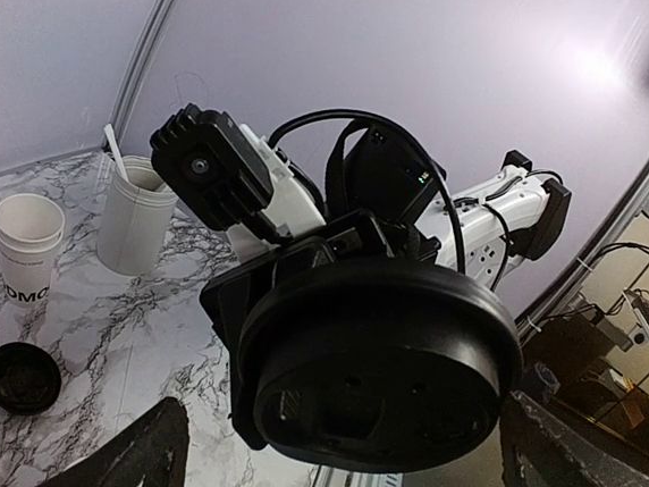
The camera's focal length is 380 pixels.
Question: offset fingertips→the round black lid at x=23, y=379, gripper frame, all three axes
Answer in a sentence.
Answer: 349 mm to the left, 193 mm down and 134 mm forward to get there.

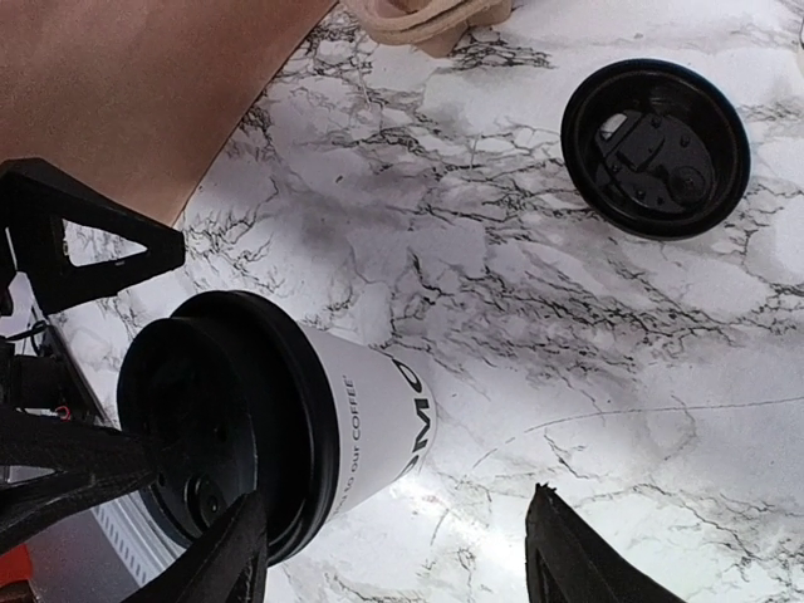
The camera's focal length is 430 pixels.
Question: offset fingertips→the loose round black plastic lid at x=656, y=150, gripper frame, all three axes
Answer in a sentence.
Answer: 124 mm to the right, 76 mm up and 121 mm forward to get there.

